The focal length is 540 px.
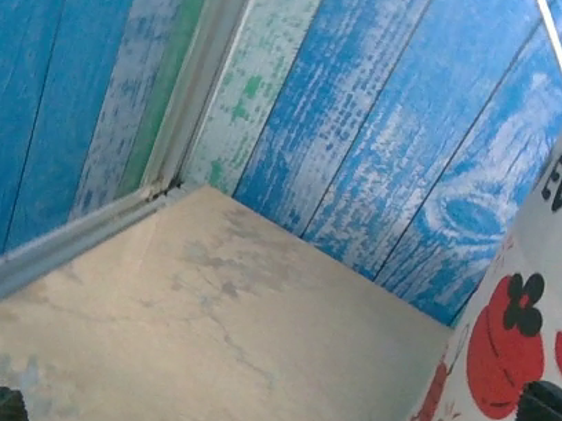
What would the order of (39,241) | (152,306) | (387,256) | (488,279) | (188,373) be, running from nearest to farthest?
(488,279) → (188,373) → (152,306) → (39,241) → (387,256)

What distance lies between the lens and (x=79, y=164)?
0.473 m

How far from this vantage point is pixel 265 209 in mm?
626

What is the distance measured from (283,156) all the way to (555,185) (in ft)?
1.355

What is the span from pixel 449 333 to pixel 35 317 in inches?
15.93

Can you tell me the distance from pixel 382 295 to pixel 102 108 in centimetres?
33.4

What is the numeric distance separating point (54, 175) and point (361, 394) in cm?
31.0

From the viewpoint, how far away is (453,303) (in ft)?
1.926

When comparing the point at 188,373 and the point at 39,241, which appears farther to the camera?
the point at 39,241

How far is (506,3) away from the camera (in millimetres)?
494

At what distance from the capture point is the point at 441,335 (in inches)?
21.80

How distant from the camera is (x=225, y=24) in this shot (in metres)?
0.553

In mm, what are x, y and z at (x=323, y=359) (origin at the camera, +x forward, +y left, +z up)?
(443, -35, -124)

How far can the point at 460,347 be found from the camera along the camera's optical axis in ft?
0.801

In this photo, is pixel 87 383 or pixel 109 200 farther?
pixel 109 200

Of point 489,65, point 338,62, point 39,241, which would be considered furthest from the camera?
point 338,62

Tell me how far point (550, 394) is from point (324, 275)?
47.3 centimetres

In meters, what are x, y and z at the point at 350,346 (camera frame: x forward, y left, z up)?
(0.475, -0.062, -0.120)

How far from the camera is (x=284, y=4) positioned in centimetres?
55.5

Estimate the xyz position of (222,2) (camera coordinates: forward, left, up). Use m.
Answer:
(0.539, 0.058, 0.207)

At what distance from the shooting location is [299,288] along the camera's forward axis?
51.9 cm

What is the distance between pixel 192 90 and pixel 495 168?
0.321 meters

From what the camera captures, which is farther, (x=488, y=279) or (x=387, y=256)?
(x=387, y=256)
